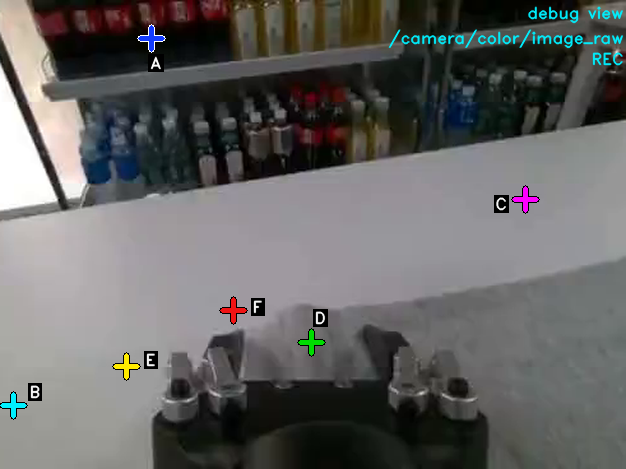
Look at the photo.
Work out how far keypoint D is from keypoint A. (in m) Looks like 0.981 meters.
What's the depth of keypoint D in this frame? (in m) Approximately 0.220 meters.
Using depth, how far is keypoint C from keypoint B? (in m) Close to 0.367 meters.
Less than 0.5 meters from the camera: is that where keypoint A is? no
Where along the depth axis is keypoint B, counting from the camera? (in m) I'd say 0.196 meters.
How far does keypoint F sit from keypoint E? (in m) About 0.067 meters apart.
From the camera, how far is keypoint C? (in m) 0.344 meters.
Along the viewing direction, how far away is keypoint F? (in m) It's roughly 0.250 meters from the lens.
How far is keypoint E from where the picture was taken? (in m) Approximately 0.216 meters.
